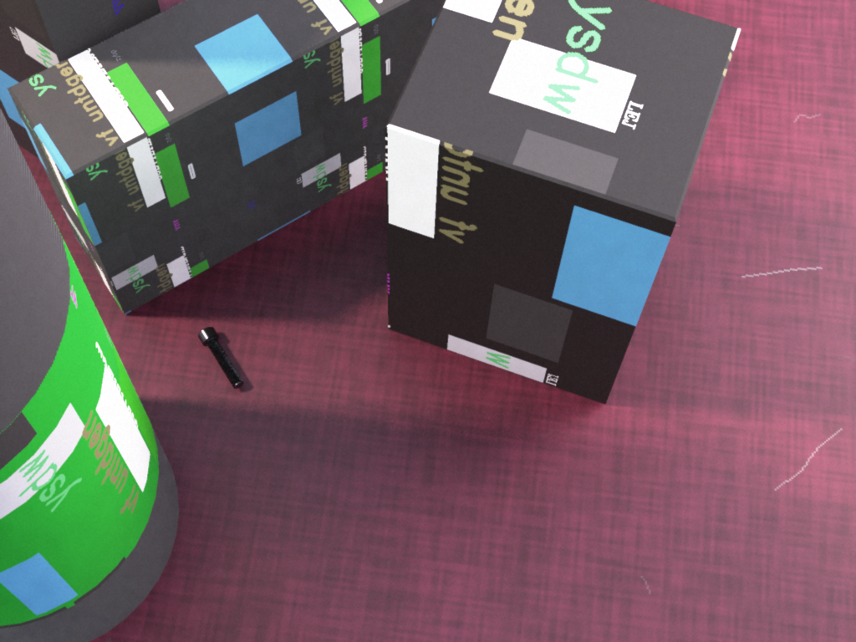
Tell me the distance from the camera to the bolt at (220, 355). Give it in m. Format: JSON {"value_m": 0.439}
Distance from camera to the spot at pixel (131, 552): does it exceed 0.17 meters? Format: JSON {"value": true}
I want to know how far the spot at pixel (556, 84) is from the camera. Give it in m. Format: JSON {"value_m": 0.344}
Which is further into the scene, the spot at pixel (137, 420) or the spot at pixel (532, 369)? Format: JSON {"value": "spot at pixel (532, 369)"}
